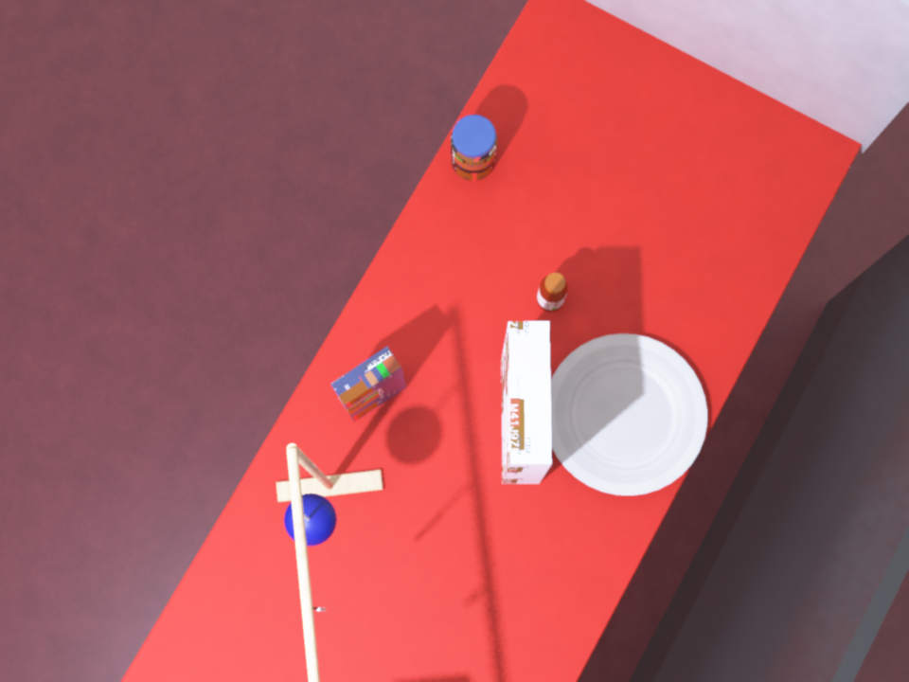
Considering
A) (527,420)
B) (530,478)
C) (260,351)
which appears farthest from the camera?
(260,351)

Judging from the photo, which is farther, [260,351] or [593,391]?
[260,351]

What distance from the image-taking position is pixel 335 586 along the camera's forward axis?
1981 mm

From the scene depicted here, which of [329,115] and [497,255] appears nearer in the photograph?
[497,255]

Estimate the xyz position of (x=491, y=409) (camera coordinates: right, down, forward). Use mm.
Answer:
(58, 106, 2034)

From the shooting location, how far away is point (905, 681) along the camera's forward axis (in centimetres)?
272.6

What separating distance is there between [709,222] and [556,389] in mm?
370

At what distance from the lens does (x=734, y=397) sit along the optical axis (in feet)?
9.339

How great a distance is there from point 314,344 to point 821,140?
3.985 feet

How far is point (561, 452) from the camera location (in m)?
2.006

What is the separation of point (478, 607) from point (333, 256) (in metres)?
1.147

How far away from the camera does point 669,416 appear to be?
2028 mm

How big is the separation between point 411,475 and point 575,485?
0.824ft

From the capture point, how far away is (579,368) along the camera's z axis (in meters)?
2.035

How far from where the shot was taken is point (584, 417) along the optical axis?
2.028 m

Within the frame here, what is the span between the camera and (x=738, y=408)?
2.841 m

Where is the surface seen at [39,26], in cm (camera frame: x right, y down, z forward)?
(-95.4, -72.1, 302.2)
